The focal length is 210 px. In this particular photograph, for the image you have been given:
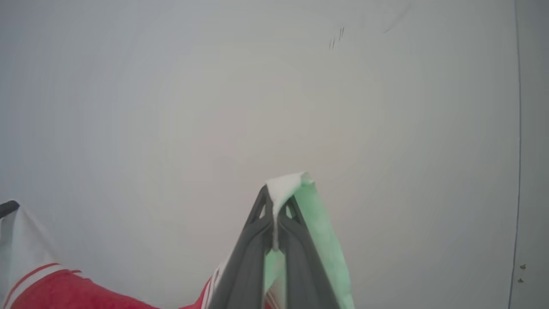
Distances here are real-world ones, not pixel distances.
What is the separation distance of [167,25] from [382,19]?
35.7 cm

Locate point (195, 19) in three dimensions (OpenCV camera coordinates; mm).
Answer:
(-132, -227, 352)

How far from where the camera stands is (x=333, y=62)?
337 millimetres

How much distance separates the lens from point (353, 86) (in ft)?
1.111

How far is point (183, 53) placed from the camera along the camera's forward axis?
1.170 feet

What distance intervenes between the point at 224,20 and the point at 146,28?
0.471 ft

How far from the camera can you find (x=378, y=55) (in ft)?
1.101

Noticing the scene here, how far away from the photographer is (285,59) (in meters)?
0.344

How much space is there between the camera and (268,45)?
34.4 cm

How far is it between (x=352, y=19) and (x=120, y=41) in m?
0.406

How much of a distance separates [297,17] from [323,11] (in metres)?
0.043

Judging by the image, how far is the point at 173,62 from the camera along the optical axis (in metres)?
0.361

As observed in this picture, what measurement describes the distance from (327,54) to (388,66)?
3.97 inches

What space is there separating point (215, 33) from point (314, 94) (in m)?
0.193

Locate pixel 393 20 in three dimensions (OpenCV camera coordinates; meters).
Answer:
(0.191, -0.213, 0.330)

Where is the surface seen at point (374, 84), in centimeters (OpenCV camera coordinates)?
(16.4, -11.3, 34.1)

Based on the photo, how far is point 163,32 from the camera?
358 mm

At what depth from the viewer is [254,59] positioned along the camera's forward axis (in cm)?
34.9
